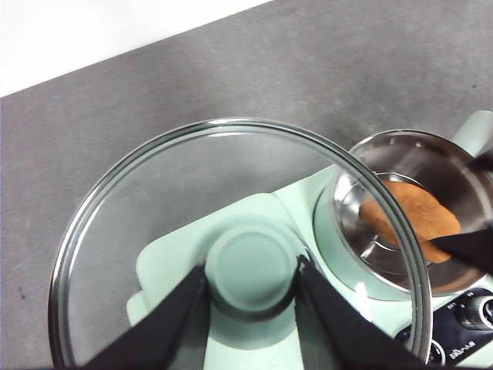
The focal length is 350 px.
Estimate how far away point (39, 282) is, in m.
0.416
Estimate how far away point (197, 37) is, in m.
0.555
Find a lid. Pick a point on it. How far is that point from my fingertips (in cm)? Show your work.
Where the fingertips would meet: pixel (255, 269), depth ≈ 12.3 cm
Lid: pixel (223, 193), depth ≈ 46.4 cm
Ahead = object depth − fingertip depth = 46.4 − 12.3 = 34.1 cm
Right of the fingertips ≈ -3.9 cm
Down from the fingertips ≈ -1.9 cm
Straight-line distance = √(ahead² + right² + down²) = √(34.1² + (-3.9)² + (-1.9)²) = 34.4 cm
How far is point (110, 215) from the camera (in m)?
0.448
